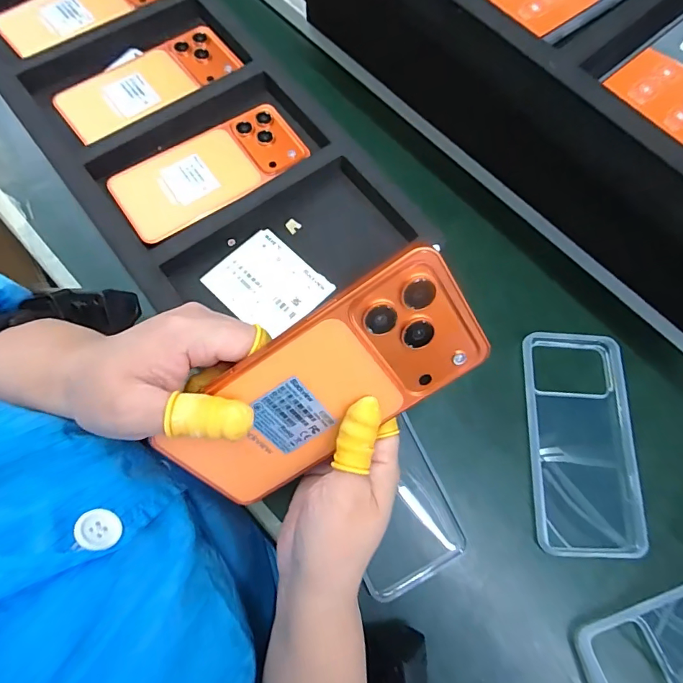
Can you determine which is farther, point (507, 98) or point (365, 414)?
point (507, 98)

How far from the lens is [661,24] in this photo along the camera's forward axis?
11.24 inches

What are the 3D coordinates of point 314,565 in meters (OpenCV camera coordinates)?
(-0.013, 0.106, 0.202)

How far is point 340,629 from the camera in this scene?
8.39 inches

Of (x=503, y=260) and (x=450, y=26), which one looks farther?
(x=503, y=260)

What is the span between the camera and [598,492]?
12.68 inches

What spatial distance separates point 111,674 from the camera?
0.562 feet

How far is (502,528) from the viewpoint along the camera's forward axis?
0.310m

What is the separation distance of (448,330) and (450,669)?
0.238 m

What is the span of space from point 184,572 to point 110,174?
32.0 centimetres

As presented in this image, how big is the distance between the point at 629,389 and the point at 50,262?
0.499 meters

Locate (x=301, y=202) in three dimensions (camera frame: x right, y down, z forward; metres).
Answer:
(-0.034, -0.121, 0.370)

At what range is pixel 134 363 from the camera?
193 mm

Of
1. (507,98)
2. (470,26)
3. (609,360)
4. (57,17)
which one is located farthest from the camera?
(57,17)

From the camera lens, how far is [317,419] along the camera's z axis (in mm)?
219

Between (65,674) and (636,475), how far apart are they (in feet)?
1.204

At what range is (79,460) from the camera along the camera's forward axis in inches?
8.64

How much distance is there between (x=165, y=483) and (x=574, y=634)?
0.973 ft

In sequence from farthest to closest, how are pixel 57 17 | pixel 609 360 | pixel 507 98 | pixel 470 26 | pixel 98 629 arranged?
pixel 57 17
pixel 609 360
pixel 507 98
pixel 470 26
pixel 98 629

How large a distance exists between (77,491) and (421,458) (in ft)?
0.742

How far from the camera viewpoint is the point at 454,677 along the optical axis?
0.279m

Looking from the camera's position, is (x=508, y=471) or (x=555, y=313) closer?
(x=508, y=471)

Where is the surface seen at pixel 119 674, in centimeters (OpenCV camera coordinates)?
(-8.9, 13.4, 17.2)
